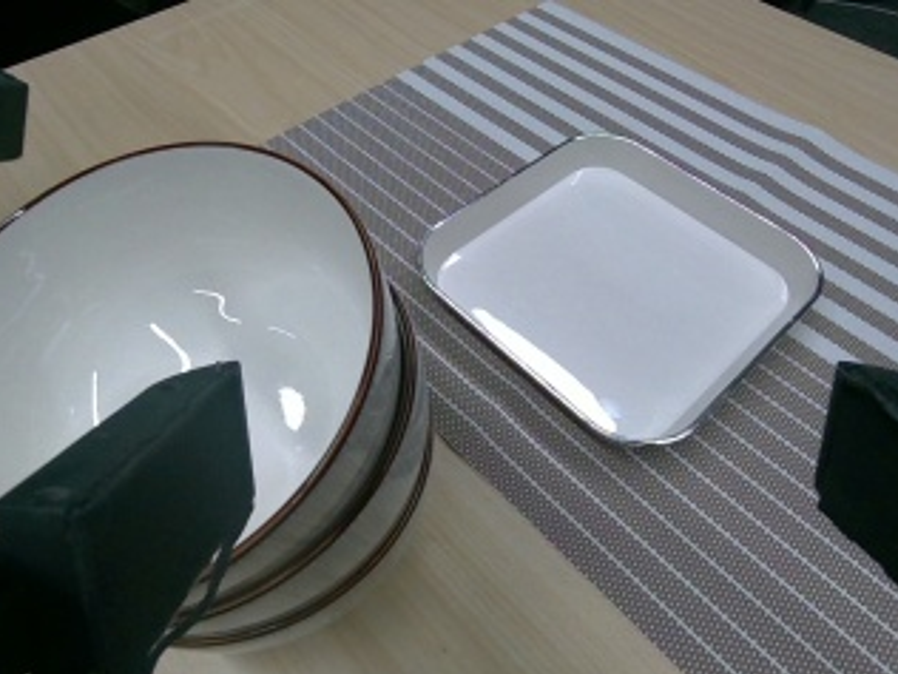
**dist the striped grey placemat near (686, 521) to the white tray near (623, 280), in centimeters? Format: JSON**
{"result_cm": 12.1}

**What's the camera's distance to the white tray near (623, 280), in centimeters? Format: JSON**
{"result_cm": 30.5}

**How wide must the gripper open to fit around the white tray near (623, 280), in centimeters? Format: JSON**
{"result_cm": 14.9}

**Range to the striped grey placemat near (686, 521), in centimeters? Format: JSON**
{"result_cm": 23.7}

